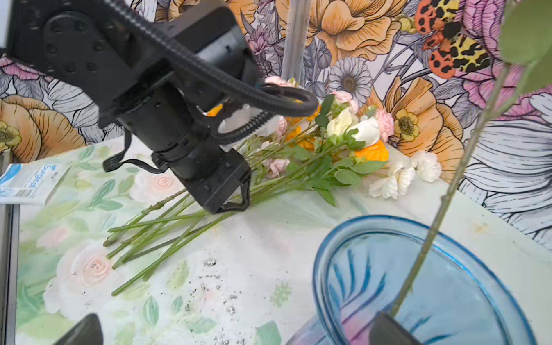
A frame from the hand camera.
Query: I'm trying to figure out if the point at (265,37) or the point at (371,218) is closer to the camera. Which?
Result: the point at (371,218)
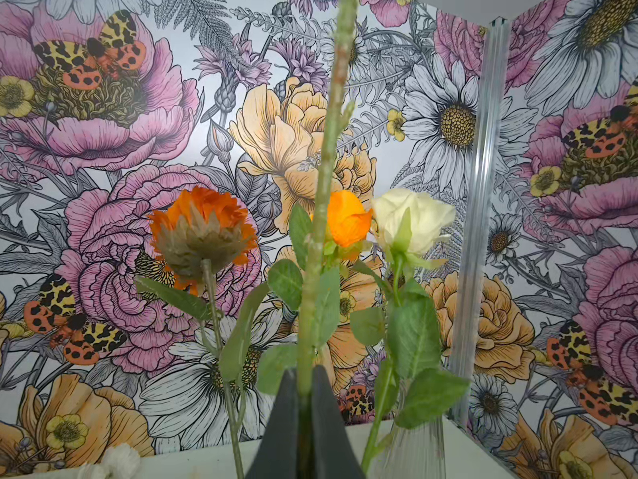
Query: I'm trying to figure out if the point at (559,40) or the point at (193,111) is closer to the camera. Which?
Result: the point at (193,111)
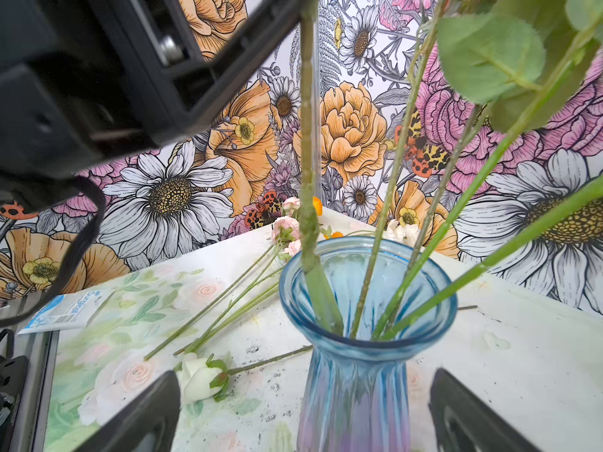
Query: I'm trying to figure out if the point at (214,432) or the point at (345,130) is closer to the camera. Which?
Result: the point at (214,432)
